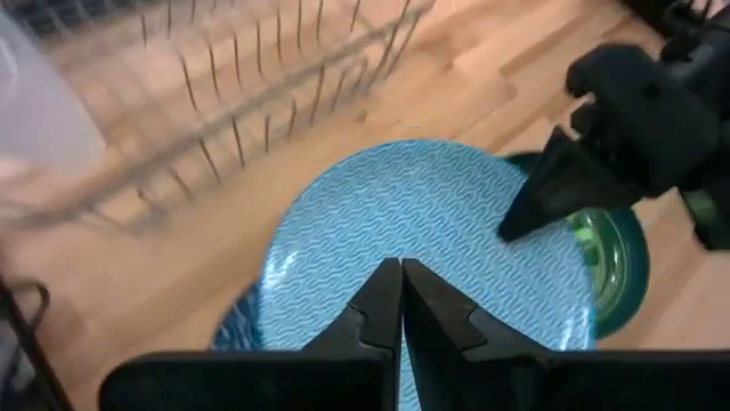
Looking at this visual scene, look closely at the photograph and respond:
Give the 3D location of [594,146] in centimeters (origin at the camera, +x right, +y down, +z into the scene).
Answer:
(12.7, -3.5, 20.6)

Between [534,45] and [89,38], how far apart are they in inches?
21.90

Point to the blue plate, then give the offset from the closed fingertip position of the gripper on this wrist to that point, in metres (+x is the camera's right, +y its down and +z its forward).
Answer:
(422, 239), offset (0.025, 0.000, 0.130)

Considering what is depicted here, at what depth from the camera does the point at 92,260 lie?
332 millimetres

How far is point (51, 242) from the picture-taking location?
0.332 meters

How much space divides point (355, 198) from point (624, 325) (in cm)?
33.4

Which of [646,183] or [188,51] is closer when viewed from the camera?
[646,183]

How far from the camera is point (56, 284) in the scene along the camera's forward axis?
321 millimetres

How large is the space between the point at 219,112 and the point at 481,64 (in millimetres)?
333

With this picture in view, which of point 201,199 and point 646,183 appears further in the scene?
point 201,199

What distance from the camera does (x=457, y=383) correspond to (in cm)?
6.0

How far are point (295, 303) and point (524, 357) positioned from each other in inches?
7.00

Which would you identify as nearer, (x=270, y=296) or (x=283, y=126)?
(x=270, y=296)

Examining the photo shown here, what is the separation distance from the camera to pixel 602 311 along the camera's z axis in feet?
1.172

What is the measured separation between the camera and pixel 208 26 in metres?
0.442

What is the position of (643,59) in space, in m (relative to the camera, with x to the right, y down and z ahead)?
(0.114, -0.062, 0.151)

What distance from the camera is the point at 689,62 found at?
0.193 m

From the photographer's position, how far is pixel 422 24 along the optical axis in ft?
1.624
